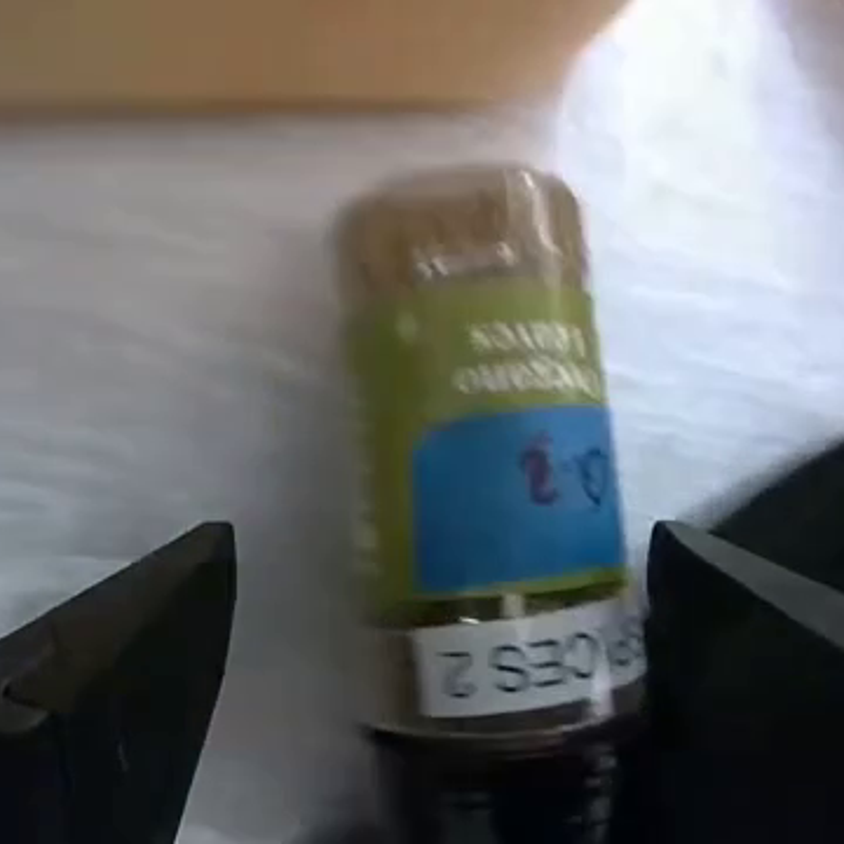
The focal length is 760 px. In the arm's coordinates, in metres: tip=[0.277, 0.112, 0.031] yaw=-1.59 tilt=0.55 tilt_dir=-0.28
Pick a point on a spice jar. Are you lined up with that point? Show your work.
Spice jar: pixel (481, 434)
Going straight down, the gripper lands at: (450, 561)
Offset right in the picture ≈ 0.005 m
Offset up in the picture ≈ 0.018 m
Picture right, in the arm's axes = (cos(yaw), sin(yaw)) = (cos(-1.59), sin(-1.59)) = (-0.019, -1.000)
Picture up, in the arm's axes = (-sin(yaw), cos(yaw)) = (1.000, -0.019)
Move = offset right × picture right + offset up × picture up = 0.005 × (-0.019, -1.000) + 0.018 × (1.000, -0.019) = (0.018, -0.005) m
Goal = tip + move = (0.277, 0.112) + (0.018, -0.005) = (0.295, 0.107) m
Length of the move = √(0.018² + (-0.005)²) = 0.019 m
Lined up (within 0.02 m)? 0.019 < 0.02, so yes
